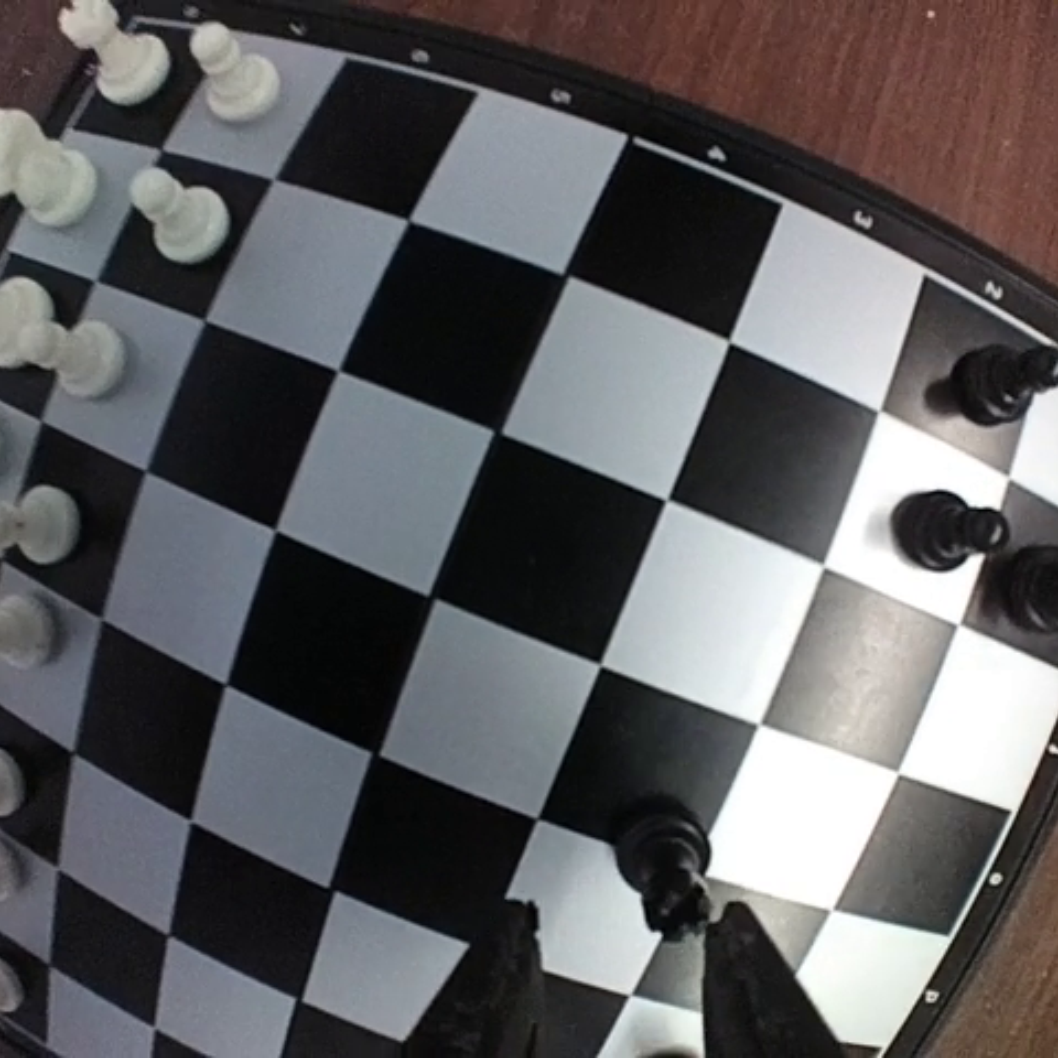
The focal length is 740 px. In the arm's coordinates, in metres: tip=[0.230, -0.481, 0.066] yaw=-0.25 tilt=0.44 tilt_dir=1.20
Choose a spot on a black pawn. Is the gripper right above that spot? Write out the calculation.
Black pawn: pixel (668, 849)
Where the gripper would land: (612, 845)
Gap right in the picture ≈ 0.010 m
Gap up in the picture ≈ 0.002 m
Picture right, in the arm's axes = (cos(yaw), sin(yaw)) = (cos(-0.25), sin(-0.25)) = (0.969, -0.247)
Picture up, in the arm's axes = (-sin(yaw), cos(yaw)) = (0.247, 0.969)
Move = gap right × picture right + gap up × picture up = 0.010 × (0.969, -0.247) + 0.002 × (0.247, 0.969) = (0.010, -0.001) m
Target = tip + move = (0.230, -0.481) + (0.010, -0.001) = (0.240, -0.482) m
Length of the move = √(0.010² + (-0.001)²) = 0.010 m
Lined up (within 0.02 m)? 0.010 < 0.02, so yes
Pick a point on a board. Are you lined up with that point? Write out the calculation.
Board: pixel (552, 441)
Where the gripper would land: (612, 845)
Gap right in the picture ≈ -0.010 m
Gap up in the picture ≈ 0.073 m
Picture right, in the arm's axes = (cos(yaw), sin(yaw)) = (cos(-0.25), sin(-0.25)) = (0.969, -0.247)
Picture up, in the arm's axes = (-sin(yaw), cos(yaw)) = (0.247, 0.969)
Move = gap right × picture right + gap up × picture up = -0.010 × (0.969, -0.247) + 0.073 × (0.247, 0.969) = (0.008, 0.073) m
Target = tip + move = (0.230, -0.481) + (0.008, 0.073) = (0.238, -0.408) m
Length of the move = √(0.008² + 0.073²) = 0.073 m
Lined up (within 0.02 m)? 0.073 ≥ 0.02, so no
